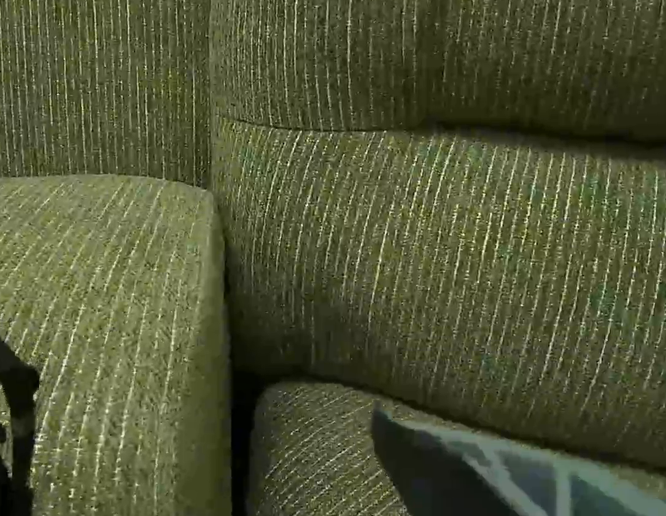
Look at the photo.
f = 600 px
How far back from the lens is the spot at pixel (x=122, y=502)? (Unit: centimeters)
20.5

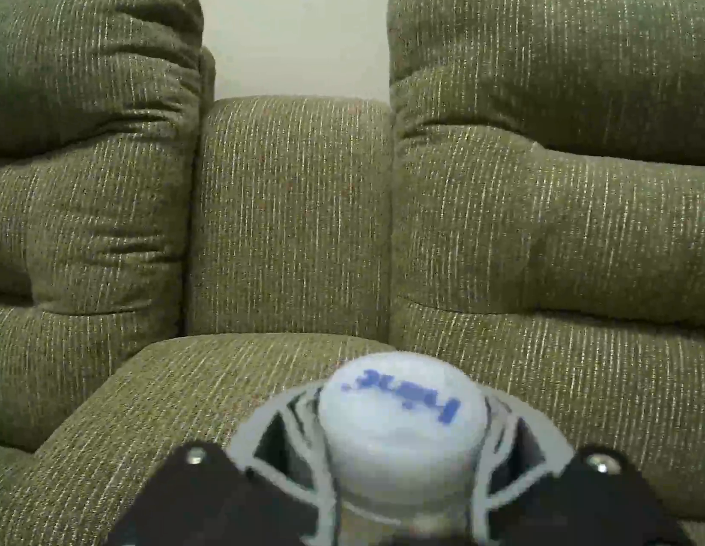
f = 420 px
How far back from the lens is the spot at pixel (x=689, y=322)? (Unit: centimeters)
40.5

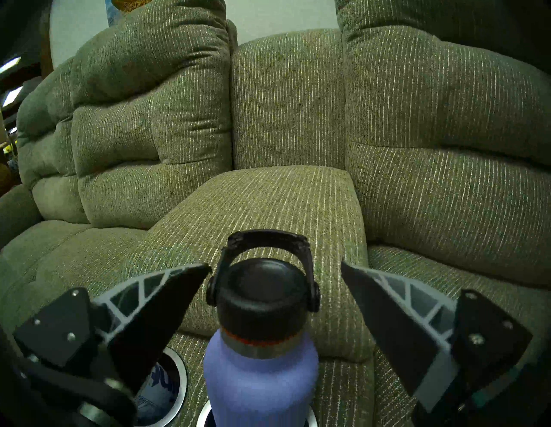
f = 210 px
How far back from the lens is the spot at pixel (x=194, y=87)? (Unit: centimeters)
46.1

